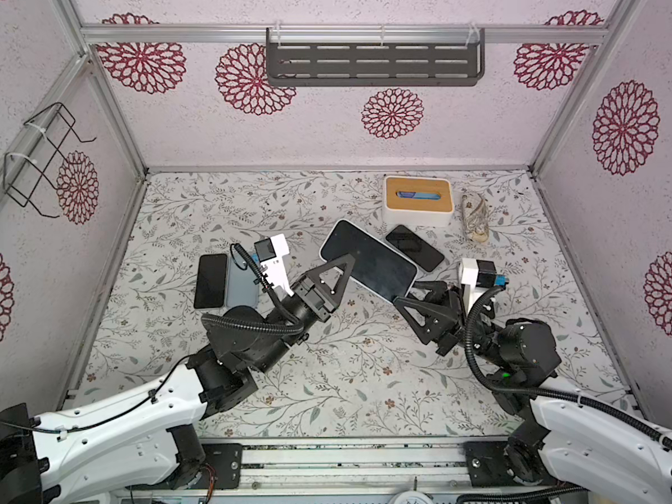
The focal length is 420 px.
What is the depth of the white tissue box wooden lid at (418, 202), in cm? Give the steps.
Edges: (418, 176), (418, 227)
Actual size ≈ 13.7 cm
Apparent size = 227 - 176 = 51 px
Depth = focal length * actual size / apparent size = 420 * 13.7 / 51 = 112.8 cm
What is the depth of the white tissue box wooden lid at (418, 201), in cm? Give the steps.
Edges: (382, 201), (455, 201)
Actual size ≈ 18.8 cm
Apparent size = 455 - 382 = 73 px
Depth = focal length * actual size / apparent size = 420 * 18.8 / 73 = 108.2 cm
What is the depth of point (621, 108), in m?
0.95
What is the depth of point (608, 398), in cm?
84.1
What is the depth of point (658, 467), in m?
0.46
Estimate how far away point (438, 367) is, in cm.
87.6
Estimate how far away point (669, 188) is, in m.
0.83
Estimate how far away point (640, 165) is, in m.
0.90
